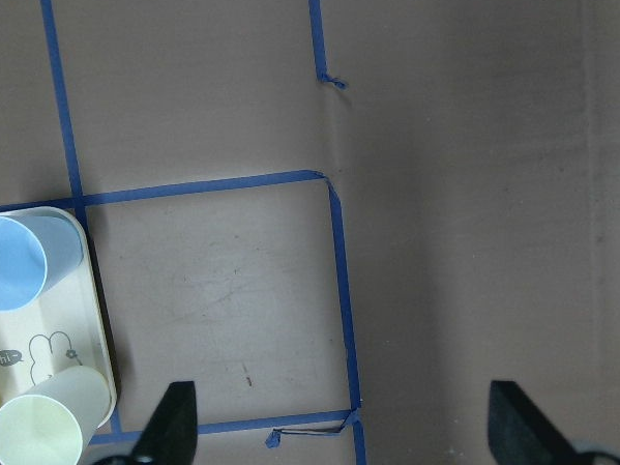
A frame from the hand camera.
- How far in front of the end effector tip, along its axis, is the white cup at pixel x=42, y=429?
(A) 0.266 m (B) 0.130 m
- A
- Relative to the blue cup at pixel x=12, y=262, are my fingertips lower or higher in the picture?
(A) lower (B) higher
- A
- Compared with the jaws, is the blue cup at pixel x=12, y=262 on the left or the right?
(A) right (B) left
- B
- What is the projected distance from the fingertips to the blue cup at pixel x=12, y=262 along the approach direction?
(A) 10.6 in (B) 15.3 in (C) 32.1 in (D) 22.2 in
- A
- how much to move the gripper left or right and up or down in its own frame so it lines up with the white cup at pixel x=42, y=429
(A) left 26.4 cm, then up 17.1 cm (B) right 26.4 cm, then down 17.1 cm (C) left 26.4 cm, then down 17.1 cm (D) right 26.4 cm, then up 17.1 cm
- C
